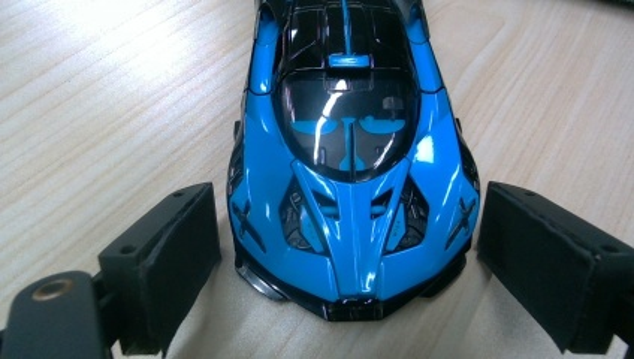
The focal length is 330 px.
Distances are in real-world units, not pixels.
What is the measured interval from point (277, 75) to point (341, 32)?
23 mm

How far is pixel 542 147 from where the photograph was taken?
0.396 feet

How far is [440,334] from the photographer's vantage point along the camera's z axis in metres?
0.09

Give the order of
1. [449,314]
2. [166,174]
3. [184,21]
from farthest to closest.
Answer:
1. [184,21]
2. [166,174]
3. [449,314]

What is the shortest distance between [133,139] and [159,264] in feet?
0.25

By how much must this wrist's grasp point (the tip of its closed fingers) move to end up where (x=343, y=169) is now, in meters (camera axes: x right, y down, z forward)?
(-0.003, -0.010, -0.034)

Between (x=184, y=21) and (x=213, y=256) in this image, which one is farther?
(x=184, y=21)

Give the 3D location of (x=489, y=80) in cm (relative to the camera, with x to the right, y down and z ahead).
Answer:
(7.3, -4.2, 13.7)

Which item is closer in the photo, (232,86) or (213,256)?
(213,256)

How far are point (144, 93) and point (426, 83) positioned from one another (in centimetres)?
11.0

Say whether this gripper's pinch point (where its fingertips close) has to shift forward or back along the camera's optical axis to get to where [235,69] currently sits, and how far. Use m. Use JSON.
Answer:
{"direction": "forward", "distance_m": 0.025}

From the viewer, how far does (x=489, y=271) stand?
9.9 centimetres

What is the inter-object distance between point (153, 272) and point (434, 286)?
0.204 feet

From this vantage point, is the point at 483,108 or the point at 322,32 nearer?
the point at 322,32

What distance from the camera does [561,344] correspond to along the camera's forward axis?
0.06 m

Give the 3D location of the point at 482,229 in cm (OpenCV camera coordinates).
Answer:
(4.5, 1.4, 8.8)

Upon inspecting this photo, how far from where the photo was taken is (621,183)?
114 mm

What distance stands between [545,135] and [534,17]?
7.4 centimetres

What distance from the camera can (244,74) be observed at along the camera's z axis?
137 mm

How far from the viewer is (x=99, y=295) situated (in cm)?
6.0

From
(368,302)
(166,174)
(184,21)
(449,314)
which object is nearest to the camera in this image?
(368,302)

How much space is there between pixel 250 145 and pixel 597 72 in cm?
15.4

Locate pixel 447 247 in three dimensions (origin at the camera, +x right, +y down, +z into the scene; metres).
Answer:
(0.031, 0.016, 0.076)

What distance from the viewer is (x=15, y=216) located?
106 mm

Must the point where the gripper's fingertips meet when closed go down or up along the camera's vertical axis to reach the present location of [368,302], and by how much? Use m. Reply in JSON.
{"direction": "down", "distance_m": 0.020}

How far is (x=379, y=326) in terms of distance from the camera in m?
0.09

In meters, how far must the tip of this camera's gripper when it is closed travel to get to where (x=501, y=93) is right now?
0.08
